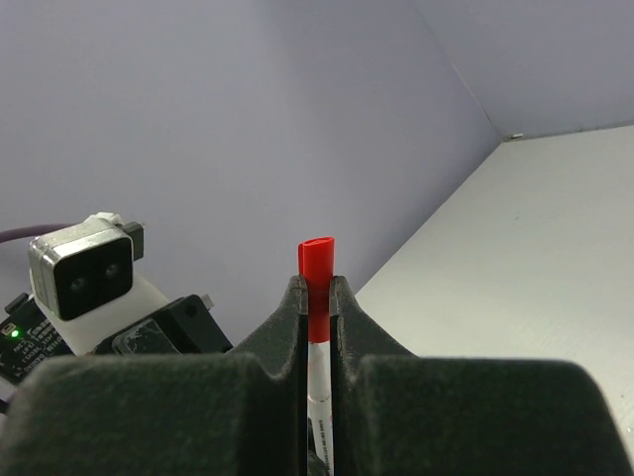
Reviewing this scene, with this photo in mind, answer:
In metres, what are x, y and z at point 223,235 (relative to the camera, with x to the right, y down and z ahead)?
(-0.195, -0.015, 0.760)

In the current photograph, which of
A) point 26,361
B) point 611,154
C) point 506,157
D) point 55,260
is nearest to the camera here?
point 55,260

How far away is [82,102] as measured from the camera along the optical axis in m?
0.655

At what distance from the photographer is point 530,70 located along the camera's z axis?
0.721m

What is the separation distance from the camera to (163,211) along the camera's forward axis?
28.36 inches

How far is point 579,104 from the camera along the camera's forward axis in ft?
2.286

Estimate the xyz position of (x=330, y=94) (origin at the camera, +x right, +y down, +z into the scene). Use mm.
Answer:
(14, -299, 781)

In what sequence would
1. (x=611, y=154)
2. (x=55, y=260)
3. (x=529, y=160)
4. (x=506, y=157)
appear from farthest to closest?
(x=506, y=157), (x=529, y=160), (x=611, y=154), (x=55, y=260)

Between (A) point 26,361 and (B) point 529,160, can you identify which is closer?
(A) point 26,361

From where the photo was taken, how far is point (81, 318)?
0.658ft

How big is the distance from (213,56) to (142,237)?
595 mm

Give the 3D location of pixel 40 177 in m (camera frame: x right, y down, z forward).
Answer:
(-0.481, -0.112, 0.652)

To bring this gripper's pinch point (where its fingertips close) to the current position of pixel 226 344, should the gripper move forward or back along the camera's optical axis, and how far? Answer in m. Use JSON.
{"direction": "forward", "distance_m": 0.075}

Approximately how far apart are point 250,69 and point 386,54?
0.945 ft

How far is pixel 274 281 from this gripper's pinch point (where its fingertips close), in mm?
665

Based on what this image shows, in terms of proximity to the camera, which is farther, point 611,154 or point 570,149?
point 570,149

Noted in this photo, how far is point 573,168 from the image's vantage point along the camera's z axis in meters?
0.626

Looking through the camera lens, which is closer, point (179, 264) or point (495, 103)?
point (179, 264)

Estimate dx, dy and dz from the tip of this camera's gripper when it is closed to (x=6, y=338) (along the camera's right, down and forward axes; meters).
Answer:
(-0.191, 0.042, 0.083)

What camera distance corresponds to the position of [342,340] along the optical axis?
3.39 inches

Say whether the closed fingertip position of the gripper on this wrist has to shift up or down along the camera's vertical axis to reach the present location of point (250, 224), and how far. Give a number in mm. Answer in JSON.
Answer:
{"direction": "up", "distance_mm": 53}

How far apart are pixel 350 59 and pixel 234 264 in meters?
0.474

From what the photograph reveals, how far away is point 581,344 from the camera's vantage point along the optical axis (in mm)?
392

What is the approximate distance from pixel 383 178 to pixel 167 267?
47.6 centimetres

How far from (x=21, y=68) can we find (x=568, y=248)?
2.848 ft

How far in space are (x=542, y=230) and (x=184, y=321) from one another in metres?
0.532

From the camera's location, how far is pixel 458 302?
0.572 metres
